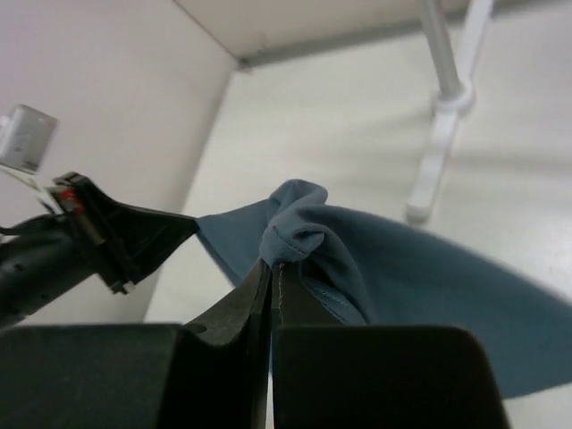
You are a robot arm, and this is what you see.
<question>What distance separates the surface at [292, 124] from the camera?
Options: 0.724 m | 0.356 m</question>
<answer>0.724 m</answer>
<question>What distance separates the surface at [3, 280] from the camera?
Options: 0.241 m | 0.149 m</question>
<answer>0.241 m</answer>
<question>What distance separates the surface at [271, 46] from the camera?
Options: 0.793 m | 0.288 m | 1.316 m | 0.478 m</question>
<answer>0.793 m</answer>
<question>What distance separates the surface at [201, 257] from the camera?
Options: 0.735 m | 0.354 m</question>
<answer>0.735 m</answer>
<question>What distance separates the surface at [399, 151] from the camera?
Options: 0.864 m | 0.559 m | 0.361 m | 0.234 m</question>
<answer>0.559 m</answer>
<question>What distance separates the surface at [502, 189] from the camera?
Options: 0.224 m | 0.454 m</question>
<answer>0.454 m</answer>
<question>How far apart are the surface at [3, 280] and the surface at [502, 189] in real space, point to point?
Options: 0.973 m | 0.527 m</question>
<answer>0.527 m</answer>
